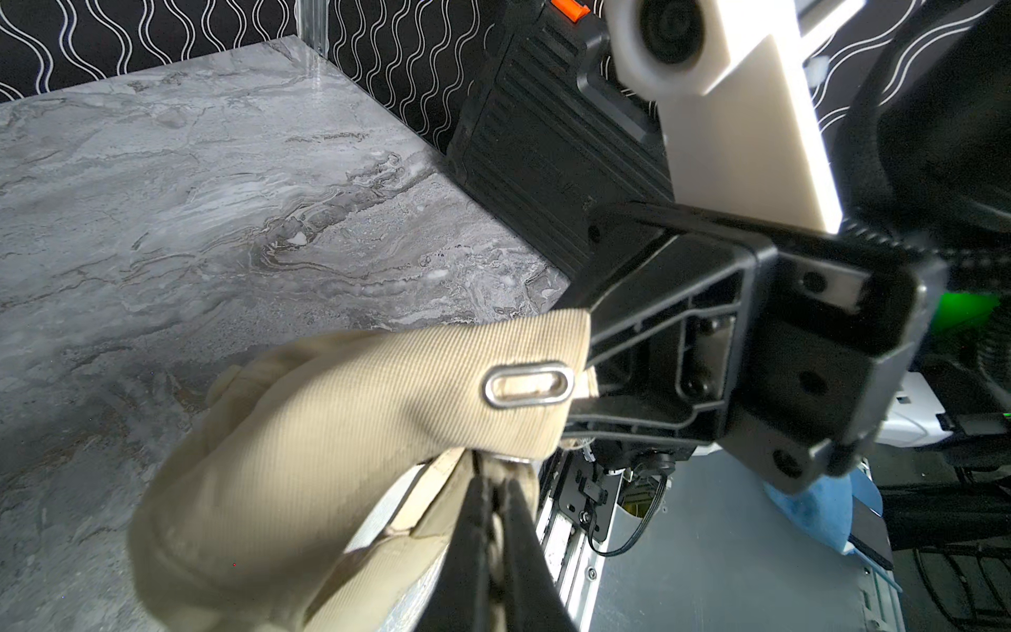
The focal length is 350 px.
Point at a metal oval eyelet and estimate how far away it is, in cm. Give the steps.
Pixel: (528, 385)
Opposite edges: (483, 389), (574, 380)
Size in the image = sqrt((574 - 483)^2 + (389 - 380)^2) = 91 px
Physical size ≈ 2.4 cm
Distance = focal length * physical size / size in the image = 350 * 2.4 / 91 = 9.2 cm
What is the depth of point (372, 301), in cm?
43.4
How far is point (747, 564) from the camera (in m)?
0.468
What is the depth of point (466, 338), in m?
0.092
